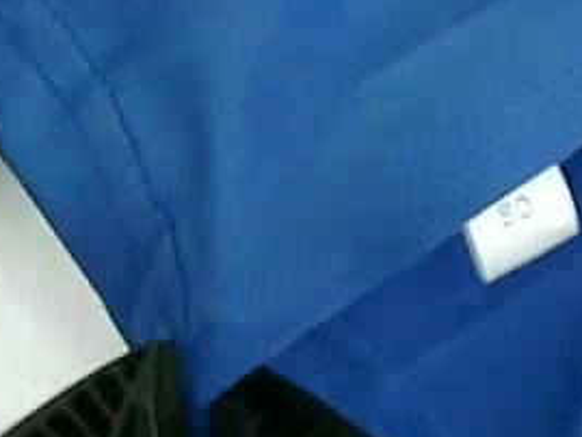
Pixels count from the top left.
The actual distance between point column 472, row 418 and point column 544, row 353 is close to 1.9 cm.
Looking through the camera, point column 159, row 364 is about 12.6 cm away.
Along the camera's viewing axis, point column 576, row 422 is 19.4 cm out.
